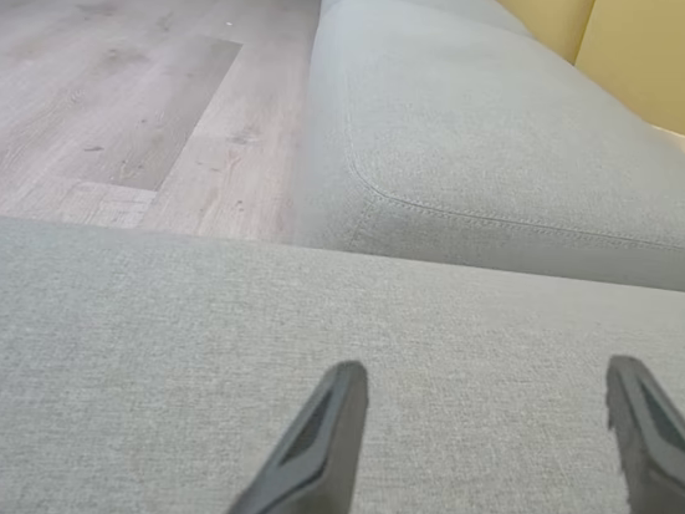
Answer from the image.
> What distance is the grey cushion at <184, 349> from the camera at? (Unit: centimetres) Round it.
approx. 28 centimetres
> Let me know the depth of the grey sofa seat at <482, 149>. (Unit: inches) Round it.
approx. 25 inches
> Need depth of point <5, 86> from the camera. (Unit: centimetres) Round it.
approx. 156 centimetres
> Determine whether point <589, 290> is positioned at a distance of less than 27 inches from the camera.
yes
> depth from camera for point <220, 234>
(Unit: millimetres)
approx. 1133 millimetres
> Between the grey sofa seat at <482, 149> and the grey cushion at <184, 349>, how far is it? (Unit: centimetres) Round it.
approx. 46 centimetres
